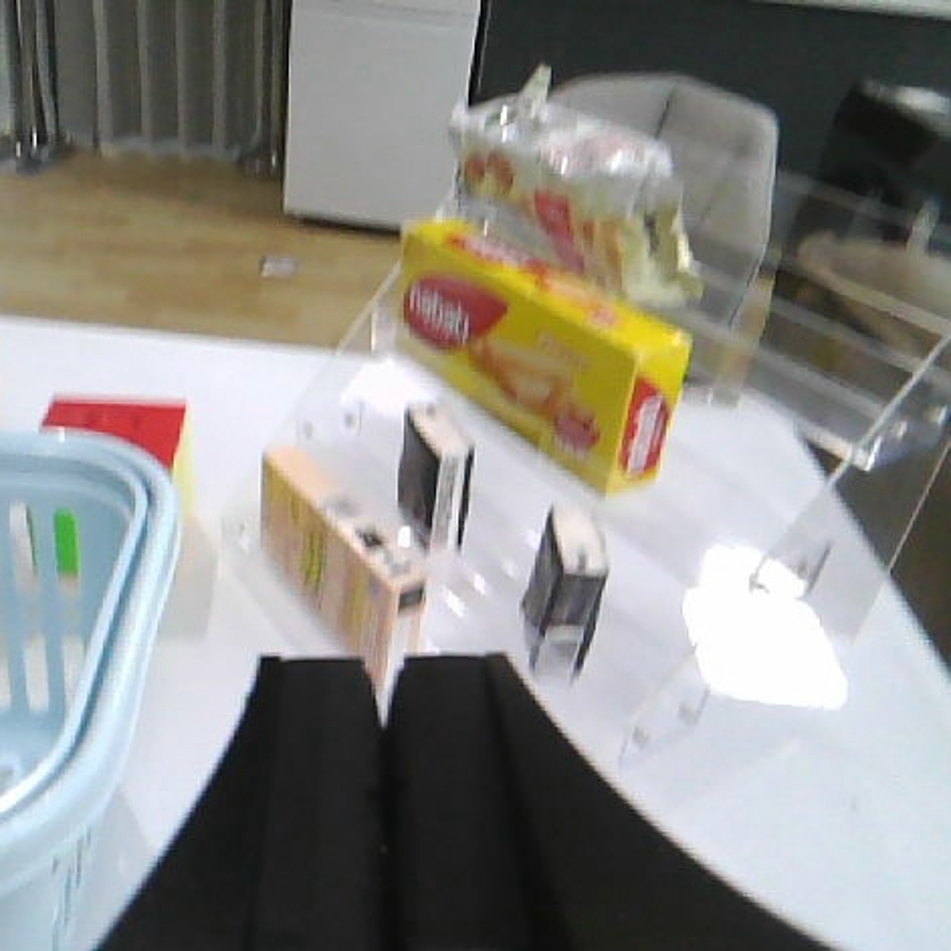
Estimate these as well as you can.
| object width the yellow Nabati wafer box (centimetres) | 8.7 |
